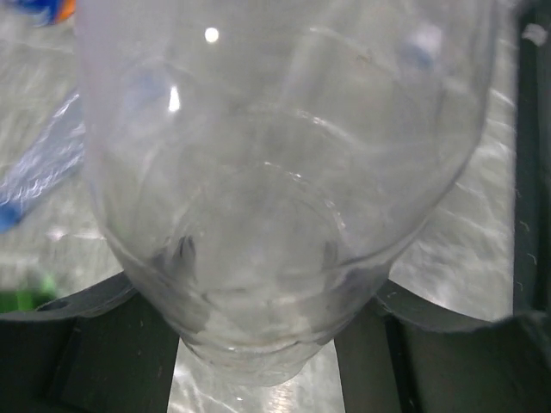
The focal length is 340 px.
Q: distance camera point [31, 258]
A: 346 mm
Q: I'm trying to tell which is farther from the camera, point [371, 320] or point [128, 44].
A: point [128, 44]
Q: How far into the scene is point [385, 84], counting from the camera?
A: 278 mm
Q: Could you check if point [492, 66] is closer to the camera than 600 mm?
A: yes
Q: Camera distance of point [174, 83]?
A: 303 mm
